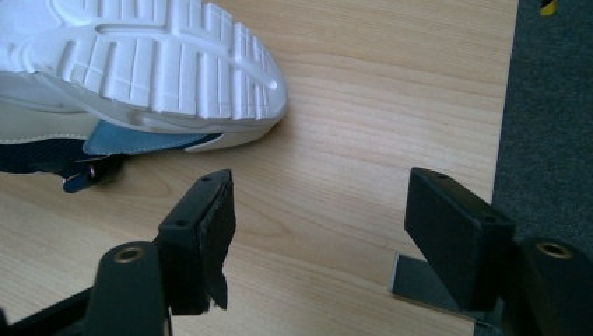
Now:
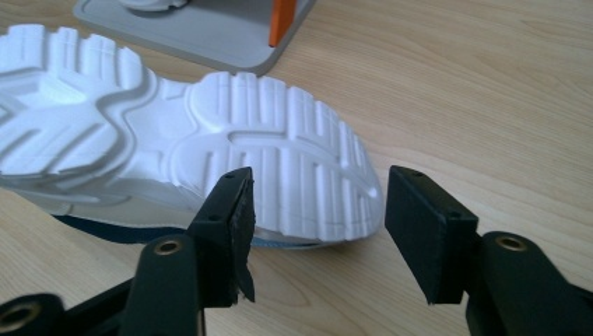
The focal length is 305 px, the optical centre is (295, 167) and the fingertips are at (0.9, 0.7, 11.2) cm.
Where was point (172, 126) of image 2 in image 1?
[31, 23]
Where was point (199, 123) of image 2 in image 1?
[63, 20]
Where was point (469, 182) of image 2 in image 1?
[379, 75]
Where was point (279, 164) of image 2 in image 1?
[156, 54]
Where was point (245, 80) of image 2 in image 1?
out of view
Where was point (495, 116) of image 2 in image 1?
[403, 12]
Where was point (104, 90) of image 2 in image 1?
out of view
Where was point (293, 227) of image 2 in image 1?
[167, 103]
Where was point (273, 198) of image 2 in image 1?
[146, 81]
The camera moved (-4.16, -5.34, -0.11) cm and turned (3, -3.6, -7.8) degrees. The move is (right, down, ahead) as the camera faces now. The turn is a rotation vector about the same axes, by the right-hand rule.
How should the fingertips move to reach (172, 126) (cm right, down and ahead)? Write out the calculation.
In image 1: (31, 23)
Lens distortion: small
With the camera's turn undone = (31, 23) rotated by (-3, 3.6, 7.8) degrees = (88, 18)
Parallax in y = 18 - 126 = -108 px
Pixels from centre = 18 - 167 = -149 px
Depth = (focal length * move down - pixels from centre * move ahead) / parallax = (305 * (-5.34) - (-149) * (-0.11)) / (-108) = (-1628.7 - 16.39) / (-108) = -1645.09 / (-108) = 15.2 cm
Right of the camera = (x - centre x) * depth / focal length = (172 - 295) * 15.2 / 305 = -6.1 cm
Down from the camera = (y - centre y) * depth / focal length = (126 - 167) * 15.2 / 305 = -2.0 cm
From the fingertips = (right, down, depth) - fingertips = (-6.1, -2.0, 15.2) - (0.9, 0.7, 11.2) = (-7.0, -2.7, 4.0) cm
Between the fingers? no
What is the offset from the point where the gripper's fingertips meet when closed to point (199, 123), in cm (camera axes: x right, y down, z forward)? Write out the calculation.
In image 1: (63, 20)
Lens distortion: small
With the camera's turn undone = (63, 20) rotated by (-3, 3.6, 7.8) degrees = (116, 18)
Parallax in y = 18 - 123 = -105 px
Pixels from centre = 18 - 167 = -149 px
Depth = (focal length * move down - pixels from centre * move ahead) / parallax = (305 * (-5.34) - (-149) * (-0.11)) / (-105) = (-1628.7 - 16.39) / (-105) = -1645.09 / (-105) = 15.7 cm
Right of the camera = (x - centre x) * depth / focal length = (199 - 295) * 15.7 / 305 = -4.9 cm
Down from the camera = (y - centre y) * depth / focal length = (123 - 167) * 15.7 / 305 = -2.3 cm
From the fingertips = (right, down, depth) - fingertips = (-4.9, -2.3, 15.7) - (0.9, 0.7, 11.2) = (-5.8, -3.0, 4.5) cm
Between the fingers? no
